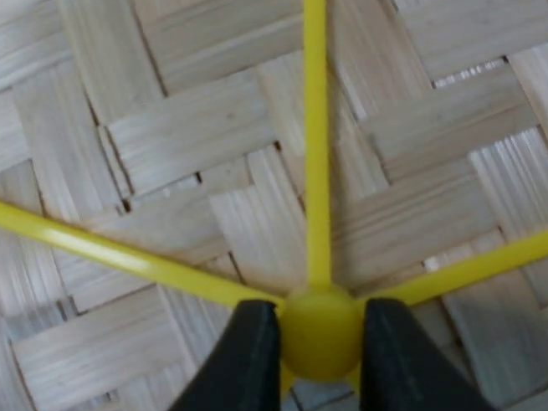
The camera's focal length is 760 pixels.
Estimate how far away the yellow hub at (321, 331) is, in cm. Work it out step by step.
Physical size ≈ 1.4 cm
Edges: (320, 289), (323, 380)
Apparent size = √((323 − 320)² + (380 − 289)²) = 91 px
Distance from the camera = focal length × physical size ÷ apparent size = 760 × 1.4 ÷ 91 = 11.7 cm
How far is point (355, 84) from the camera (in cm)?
13.1
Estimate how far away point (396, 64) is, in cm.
13.1
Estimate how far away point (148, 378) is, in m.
0.128
